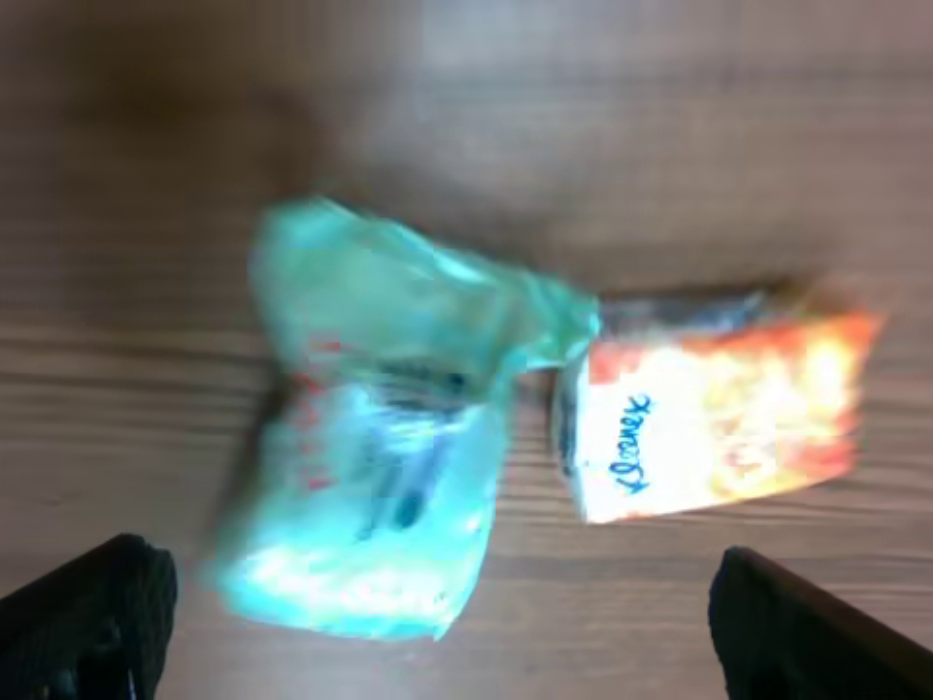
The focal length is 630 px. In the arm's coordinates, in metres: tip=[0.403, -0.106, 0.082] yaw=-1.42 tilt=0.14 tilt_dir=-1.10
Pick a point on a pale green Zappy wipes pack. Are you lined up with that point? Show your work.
Pale green Zappy wipes pack: at (409, 323)
Where the gripper would land: (400, 407)
Offset right in the picture ~ 0.003 m
Offset up in the picture ~ 0.018 m
Picture right, in the arm's axes = (cos(yaw), sin(yaw)) = (cos(-1.42), sin(-1.42)) = (0.150, -0.989)
Picture up, in the arm's axes = (-sin(yaw), cos(yaw)) = (0.989, 0.150)
Move = offset right * picture right + offset up * picture up = 0.003 * (0.150, -0.989) + 0.018 * (0.989, 0.150) = (0.018, 0.000) m
New position = tip + move = (0.403, -0.106) + (0.018, 0.000) = (0.421, -0.106) m
Distance to move = sqrt(0.018**2 + 0.000**2) = 0.018 m
Lined up (within 0.02 m)? 0.018 < 0.02, so yes
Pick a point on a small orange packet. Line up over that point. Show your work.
Small orange packet: at (708, 395)
Where the gripper would land: (400, 407)
Offset right in the picture ~ 0.081 m
Offset up in the picture ~ -0.007 m
Picture right, in the arm's axes = (cos(yaw), sin(yaw)) = (cos(-1.42), sin(-1.42)) = (0.150, -0.989)
Picture up, in the arm's axes = (-sin(yaw), cos(yaw)) = (0.989, 0.150)
Move = offset right * picture right + offset up * picture up = 0.081 * (0.150, -0.989) + (-0.007) * (0.989, 0.150) = (0.005, -0.081) m
New position = tip + move = (0.403, -0.106) + (0.005, -0.081) = (0.408, -0.187) m
Distance to move = sqrt(0.005**2 + (-0.081)**2) = 0.081 m
Lined up before the move (within 0.02 m)? 0.081 >= 0.02, so no
